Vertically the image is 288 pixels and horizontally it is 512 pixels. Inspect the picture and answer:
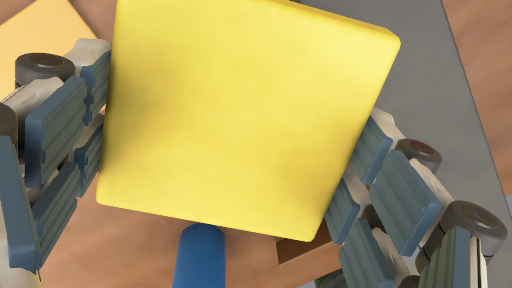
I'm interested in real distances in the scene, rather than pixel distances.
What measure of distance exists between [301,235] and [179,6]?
0.330 ft

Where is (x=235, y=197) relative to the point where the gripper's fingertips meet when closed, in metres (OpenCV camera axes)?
(0.002, 0.019, 0.009)

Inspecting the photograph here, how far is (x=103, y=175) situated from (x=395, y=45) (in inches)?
4.38

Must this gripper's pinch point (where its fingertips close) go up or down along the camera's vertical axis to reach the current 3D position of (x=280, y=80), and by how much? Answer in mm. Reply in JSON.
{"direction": "up", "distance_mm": 22}

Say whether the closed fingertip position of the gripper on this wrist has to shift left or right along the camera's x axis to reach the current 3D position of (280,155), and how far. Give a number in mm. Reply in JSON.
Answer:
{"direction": "right", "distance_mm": 18}

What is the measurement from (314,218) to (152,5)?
99 millimetres

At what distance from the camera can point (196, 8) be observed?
123mm

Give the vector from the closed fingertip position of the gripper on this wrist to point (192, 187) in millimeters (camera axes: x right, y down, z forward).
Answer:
(-15, 15, 6)

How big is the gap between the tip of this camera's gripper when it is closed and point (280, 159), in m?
0.019

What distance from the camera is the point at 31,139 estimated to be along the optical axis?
8.9 centimetres

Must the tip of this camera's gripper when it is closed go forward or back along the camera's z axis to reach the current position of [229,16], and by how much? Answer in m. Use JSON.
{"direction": "back", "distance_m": 0.024}

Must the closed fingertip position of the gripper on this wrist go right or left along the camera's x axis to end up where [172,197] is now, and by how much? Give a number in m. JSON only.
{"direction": "left", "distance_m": 0.023}

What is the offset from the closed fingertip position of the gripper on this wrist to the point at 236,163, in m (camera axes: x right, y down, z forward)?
(0.002, 0.006, 0.001)

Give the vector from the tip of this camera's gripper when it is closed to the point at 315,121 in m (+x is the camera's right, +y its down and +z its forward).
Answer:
(0.030, -0.009, -0.006)

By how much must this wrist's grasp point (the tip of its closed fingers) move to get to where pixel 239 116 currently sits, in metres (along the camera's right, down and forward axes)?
(0.004, -0.011, -0.008)

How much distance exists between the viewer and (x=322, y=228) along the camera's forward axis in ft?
1.404

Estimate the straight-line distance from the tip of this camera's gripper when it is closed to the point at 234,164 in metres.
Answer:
0.006

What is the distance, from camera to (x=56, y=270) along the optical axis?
0.462 metres

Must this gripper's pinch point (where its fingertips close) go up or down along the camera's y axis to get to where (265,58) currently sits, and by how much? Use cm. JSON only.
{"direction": "up", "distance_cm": 2.9}

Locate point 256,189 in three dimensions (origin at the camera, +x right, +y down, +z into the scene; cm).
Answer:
(0.0, 1.7, 15.6)
